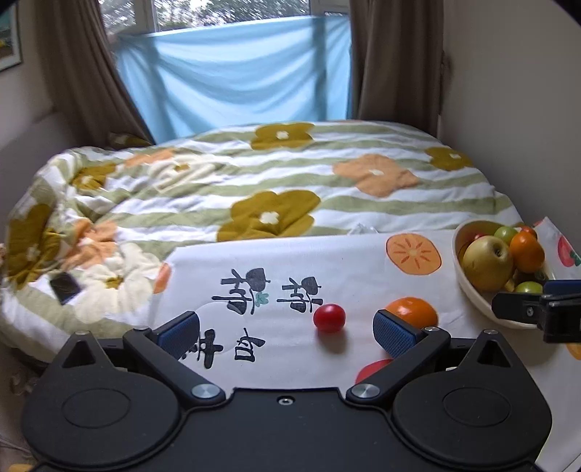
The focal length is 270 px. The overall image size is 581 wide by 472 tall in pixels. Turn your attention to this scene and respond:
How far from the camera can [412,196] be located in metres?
0.756

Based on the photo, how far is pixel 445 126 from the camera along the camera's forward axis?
1187 millimetres

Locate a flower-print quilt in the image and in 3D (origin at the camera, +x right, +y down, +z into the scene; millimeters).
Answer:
[290,181], at (14, -219, 828)

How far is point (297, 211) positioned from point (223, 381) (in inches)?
21.28

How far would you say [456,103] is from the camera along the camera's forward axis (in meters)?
1.029

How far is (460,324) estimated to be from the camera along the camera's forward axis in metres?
0.263

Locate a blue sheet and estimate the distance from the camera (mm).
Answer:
(236, 73), 1223 mm

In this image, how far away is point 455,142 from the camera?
44.98 inches

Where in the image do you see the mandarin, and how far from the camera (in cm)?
[412,312], 23.3 cm

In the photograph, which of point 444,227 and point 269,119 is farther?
point 269,119

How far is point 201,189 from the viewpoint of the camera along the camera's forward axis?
0.852 meters

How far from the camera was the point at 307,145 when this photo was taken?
1012 mm

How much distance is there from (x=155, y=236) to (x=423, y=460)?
788mm

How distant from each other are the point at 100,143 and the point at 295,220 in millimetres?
1399

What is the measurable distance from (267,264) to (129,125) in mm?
1480

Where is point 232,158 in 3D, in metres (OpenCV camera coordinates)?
(-0.210, -0.363, 0.995)

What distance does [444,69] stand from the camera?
1012 millimetres

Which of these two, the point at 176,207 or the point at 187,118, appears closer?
the point at 176,207

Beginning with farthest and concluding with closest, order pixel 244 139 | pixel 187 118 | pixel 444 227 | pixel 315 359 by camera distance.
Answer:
1. pixel 187 118
2. pixel 244 139
3. pixel 444 227
4. pixel 315 359

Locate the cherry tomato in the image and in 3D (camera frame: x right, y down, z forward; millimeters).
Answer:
[329,318], at (44, 67, 266)

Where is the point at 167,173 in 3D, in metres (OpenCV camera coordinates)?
(-0.442, -0.290, 0.910)
